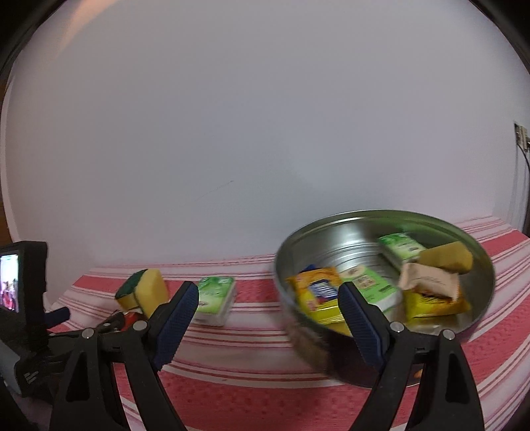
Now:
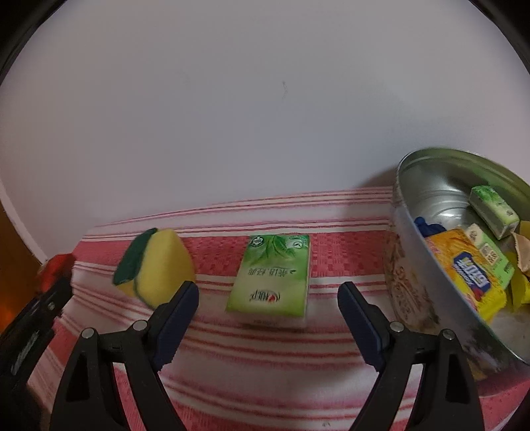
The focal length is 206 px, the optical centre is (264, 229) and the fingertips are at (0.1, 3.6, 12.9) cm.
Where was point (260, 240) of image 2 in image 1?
[205, 279]
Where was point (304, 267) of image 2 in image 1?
[225, 291]
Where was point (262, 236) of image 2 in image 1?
[207, 277]
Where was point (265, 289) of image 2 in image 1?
[202, 300]
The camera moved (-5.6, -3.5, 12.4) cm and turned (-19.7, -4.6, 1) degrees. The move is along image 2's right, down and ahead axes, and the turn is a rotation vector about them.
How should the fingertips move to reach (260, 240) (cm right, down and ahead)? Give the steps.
Match in image 1: (205, 279)
Lens distortion: too large to triangulate
Depth by eye ≈ 16.4 cm
Right of the camera = (x − centre x) × depth / focal length = (260 − 264) × 16.4 / 206 = -0.3 cm
Down from the camera = (y − centre y) × depth / focal length = (240 − 229) × 16.4 / 206 = 0.9 cm
From the fingertips = (right, down, depth) − fingertips = (-0.3, 0.9, 16.4) − (0.1, 3.6, 12.9) = (-0.4, -2.7, 3.5) cm
If I closed now, would that point be between the fingertips? no
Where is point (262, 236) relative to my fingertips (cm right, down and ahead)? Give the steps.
Match in image 1: (207, 277)
Lens distortion: too large to triangulate
Depth by eye ≈ 16.6 cm
Right of the camera = (x − centre x) × depth / focal length = (262 − 264) × 16.6 / 206 = -0.2 cm
Down from the camera = (y − centre y) × depth / focal length = (236 − 229) × 16.6 / 206 = 0.6 cm
From the fingertips = (right, down, depth) − fingertips = (-0.2, 0.6, 16.6) − (0.1, 3.6, 12.9) = (-0.3, -3.0, 3.7) cm
If I closed now, would that point be between the fingertips? no
